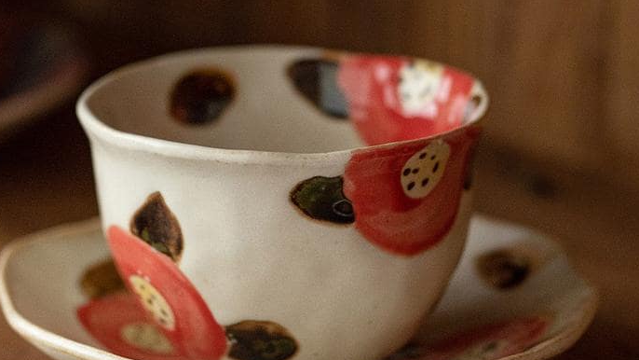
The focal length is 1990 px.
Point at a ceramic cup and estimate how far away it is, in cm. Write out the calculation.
Pixel: (281, 203)
Edge pixels: (105, 228), (471, 173)
Apparent size = √((471 − 105)² + (228 − 173)²) = 370 px
True size ≈ 9.0 cm
Depth = focal length × true size / apparent size = 1990 × 9.0 / 370 = 48.4 cm
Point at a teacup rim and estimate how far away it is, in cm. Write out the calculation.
Pixel: (235, 153)
Edge pixels: (78, 114), (481, 122)
Apparent size = √((481 − 78)² + (122 − 114)²) = 403 px
True size ≈ 9.5 cm
Depth = focal length × true size / apparent size = 1990 × 9.5 / 403 = 46.9 cm
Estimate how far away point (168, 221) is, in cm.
47.6
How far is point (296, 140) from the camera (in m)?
0.553
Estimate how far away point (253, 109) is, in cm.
55.2
